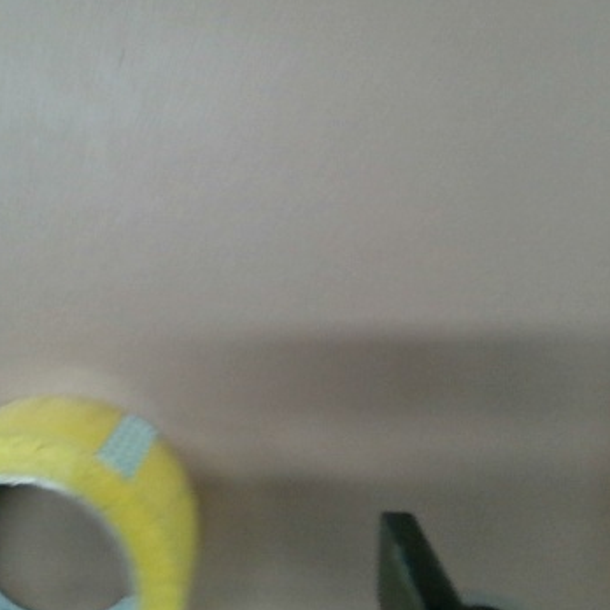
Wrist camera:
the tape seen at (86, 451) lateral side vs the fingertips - Left
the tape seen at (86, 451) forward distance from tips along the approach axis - 0.053 m
